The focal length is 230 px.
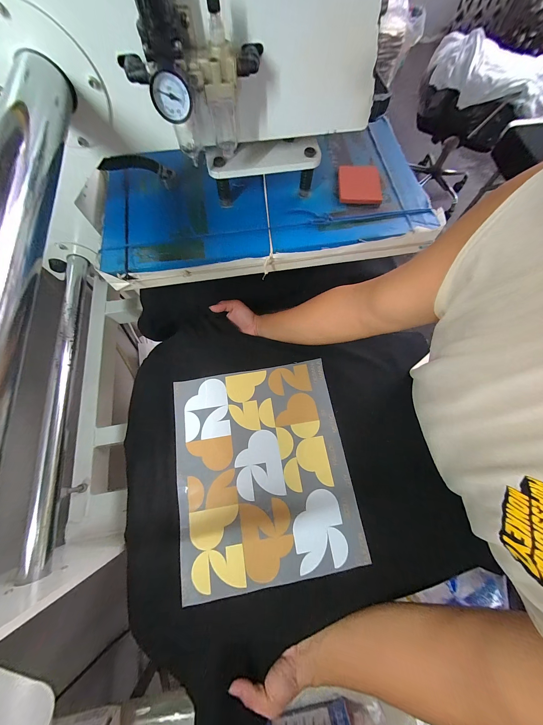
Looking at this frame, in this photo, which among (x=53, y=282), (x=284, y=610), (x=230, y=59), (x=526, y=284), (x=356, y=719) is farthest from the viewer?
(x=53, y=282)

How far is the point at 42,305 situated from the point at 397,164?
0.843 m

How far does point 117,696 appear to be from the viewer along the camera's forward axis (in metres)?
0.481

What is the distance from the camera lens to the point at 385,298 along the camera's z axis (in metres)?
0.315

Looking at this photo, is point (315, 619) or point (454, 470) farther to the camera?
point (315, 619)

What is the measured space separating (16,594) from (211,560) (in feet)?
0.770

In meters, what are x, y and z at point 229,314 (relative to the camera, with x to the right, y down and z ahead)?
(-0.090, -0.103, 0.498)

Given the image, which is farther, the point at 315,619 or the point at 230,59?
the point at 315,619

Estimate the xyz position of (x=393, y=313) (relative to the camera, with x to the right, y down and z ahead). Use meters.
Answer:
(0.164, -0.066, 0.316)

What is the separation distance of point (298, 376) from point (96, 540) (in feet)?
1.696

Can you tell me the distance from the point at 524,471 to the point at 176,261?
0.506 meters

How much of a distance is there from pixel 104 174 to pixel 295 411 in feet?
1.808

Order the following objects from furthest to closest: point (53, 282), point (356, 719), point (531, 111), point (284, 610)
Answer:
point (531, 111) → point (53, 282) → point (356, 719) → point (284, 610)

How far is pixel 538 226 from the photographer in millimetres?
168

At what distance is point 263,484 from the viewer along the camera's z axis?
392 mm

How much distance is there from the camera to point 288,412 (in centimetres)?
43.2

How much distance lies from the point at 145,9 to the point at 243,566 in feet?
2.138

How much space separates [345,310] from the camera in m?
0.375

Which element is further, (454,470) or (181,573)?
(181,573)

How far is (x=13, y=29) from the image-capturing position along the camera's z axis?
0.236m

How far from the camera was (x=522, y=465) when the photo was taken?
0.679ft

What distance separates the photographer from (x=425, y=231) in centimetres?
41.7

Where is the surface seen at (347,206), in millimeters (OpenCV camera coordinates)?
(144, -295, 442)
